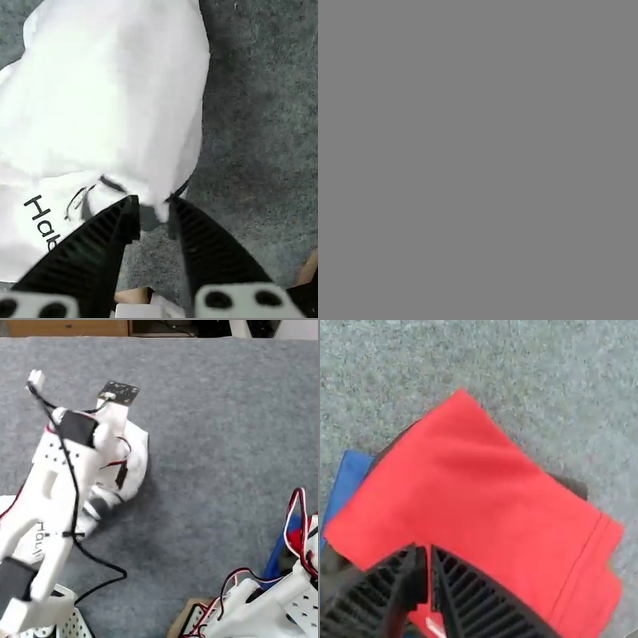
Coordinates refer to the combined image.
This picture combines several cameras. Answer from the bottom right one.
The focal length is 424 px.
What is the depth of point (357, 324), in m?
0.323
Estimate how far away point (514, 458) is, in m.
0.284
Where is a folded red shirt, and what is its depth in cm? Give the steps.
Location: (482, 510)
Edge pixels: (382, 456), (596, 636)
Size in the image = √((596 - 382)² + (636 - 456)²) = 280 px
Physical size ≈ 18.4 cm
Depth = focal length · physical size / size in the image = 424 · 18.4 / 280 = 27.9 cm
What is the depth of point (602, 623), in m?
0.292
